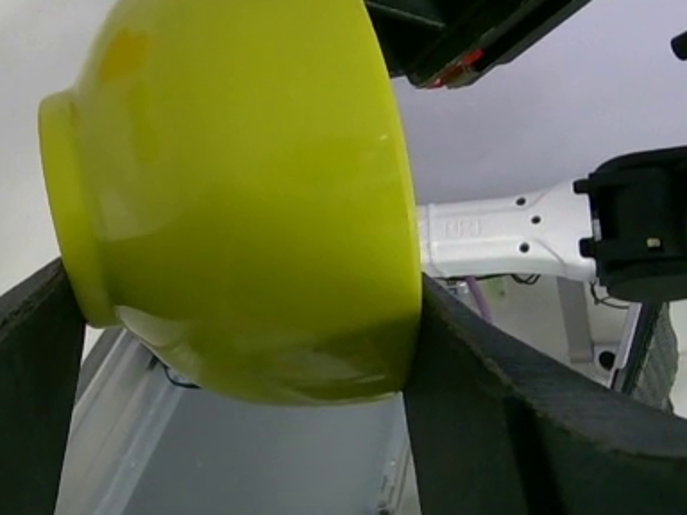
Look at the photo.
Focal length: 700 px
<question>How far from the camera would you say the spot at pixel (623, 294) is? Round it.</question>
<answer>50 centimeters</answer>
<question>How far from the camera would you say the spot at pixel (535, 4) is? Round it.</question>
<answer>19 centimeters</answer>
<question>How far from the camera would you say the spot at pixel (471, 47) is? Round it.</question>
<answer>20 centimeters</answer>
